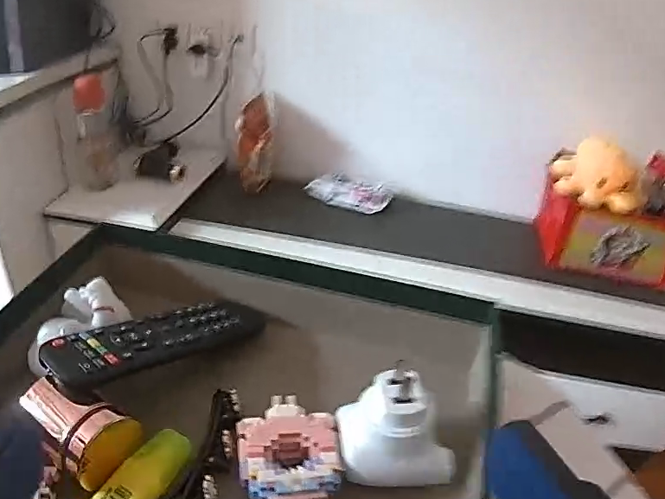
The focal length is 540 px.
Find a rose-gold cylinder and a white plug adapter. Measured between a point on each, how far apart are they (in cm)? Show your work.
Rose-gold cylinder: pixel (82, 430), depth: about 23.6 cm
White plug adapter: pixel (393, 430), depth: about 23.9 cm
Gap across the image: about 14.7 cm
Depth gap = 23.9 - 23.6 = 0.3 cm
Straight-line distance = sqrt(gap across the image^2 + depth gap^2) = sqrt(14.7^2 + 0.3^2) = 14.7 cm
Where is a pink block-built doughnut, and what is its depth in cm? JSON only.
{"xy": [290, 451], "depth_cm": 25.4}
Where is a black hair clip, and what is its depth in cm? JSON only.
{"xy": [216, 444], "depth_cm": 27.1}
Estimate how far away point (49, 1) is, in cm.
101.7
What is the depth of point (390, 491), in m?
0.254
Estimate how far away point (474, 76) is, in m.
1.068
